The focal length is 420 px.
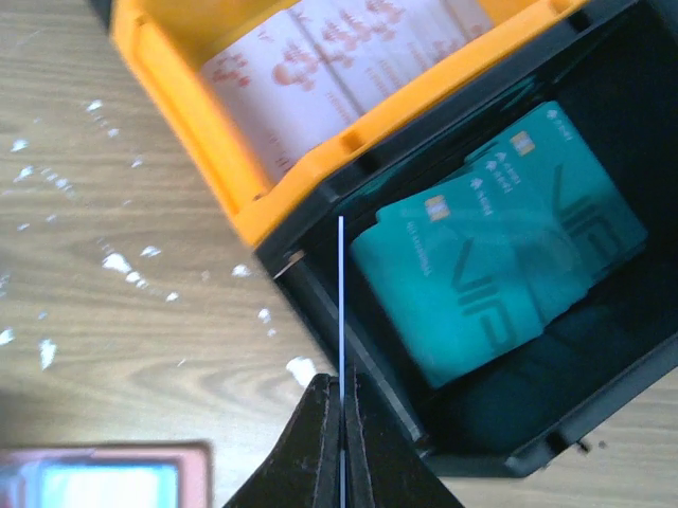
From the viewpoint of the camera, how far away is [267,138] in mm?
210

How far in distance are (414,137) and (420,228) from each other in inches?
2.76

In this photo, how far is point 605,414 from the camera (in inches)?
5.32

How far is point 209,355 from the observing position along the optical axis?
215 mm

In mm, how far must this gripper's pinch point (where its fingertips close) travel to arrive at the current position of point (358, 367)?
78

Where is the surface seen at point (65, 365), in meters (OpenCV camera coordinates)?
(-0.144, 0.058, 0.215)

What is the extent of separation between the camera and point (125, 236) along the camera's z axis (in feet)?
0.716

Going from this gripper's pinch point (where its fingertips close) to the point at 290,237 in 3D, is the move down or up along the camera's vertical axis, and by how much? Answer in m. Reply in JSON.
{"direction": "up", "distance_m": 0.040}

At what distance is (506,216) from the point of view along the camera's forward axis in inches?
7.98

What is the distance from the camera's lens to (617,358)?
147 mm

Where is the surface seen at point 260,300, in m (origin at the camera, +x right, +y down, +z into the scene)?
(-0.042, 0.023, 0.216)

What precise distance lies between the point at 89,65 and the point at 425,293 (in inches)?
8.57

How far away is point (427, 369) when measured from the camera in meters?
0.206

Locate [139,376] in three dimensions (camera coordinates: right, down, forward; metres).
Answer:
(-0.105, 0.063, 0.214)

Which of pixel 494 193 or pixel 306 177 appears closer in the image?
pixel 306 177

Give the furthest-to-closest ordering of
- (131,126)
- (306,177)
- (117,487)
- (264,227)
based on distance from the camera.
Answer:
(131,126), (117,487), (264,227), (306,177)

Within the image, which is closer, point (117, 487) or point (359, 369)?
point (359, 369)

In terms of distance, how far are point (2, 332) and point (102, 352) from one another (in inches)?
2.14

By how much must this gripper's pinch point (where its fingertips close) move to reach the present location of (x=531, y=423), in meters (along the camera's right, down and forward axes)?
(0.066, 0.026, 0.048)

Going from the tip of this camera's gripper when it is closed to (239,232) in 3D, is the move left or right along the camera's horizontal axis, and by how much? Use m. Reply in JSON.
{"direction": "left", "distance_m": 0.045}

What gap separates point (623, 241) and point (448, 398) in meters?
0.118

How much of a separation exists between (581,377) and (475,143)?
12.2cm

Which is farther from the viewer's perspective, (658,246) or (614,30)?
(658,246)

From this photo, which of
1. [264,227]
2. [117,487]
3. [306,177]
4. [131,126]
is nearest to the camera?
[306,177]

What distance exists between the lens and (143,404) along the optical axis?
0.701 ft

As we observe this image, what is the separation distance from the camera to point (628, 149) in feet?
0.626

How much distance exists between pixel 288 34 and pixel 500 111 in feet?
0.372
